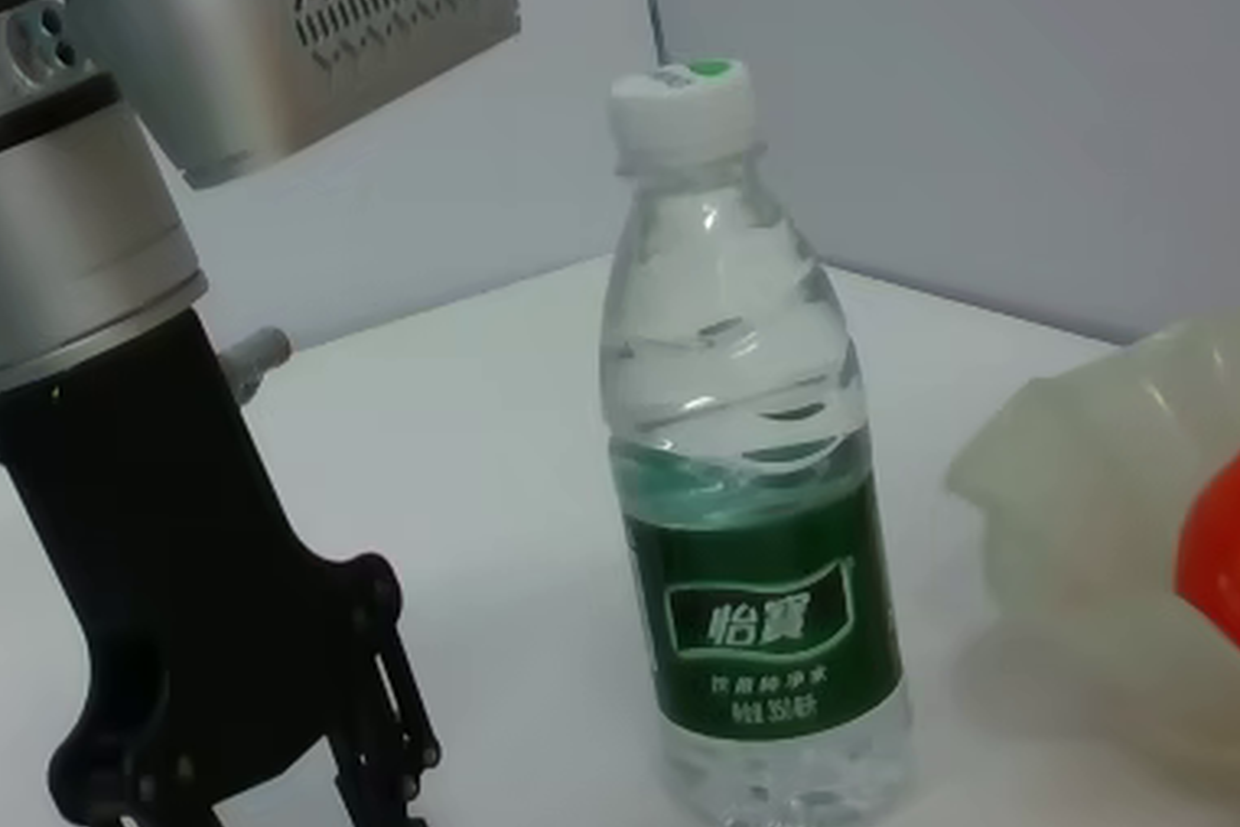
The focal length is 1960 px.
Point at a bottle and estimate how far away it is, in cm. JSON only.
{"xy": [730, 382], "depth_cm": 42.7}
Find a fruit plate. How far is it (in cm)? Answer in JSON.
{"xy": [1085, 473], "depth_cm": 52.9}
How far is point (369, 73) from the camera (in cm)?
35.8
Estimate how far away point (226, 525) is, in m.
0.383
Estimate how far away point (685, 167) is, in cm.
42.1
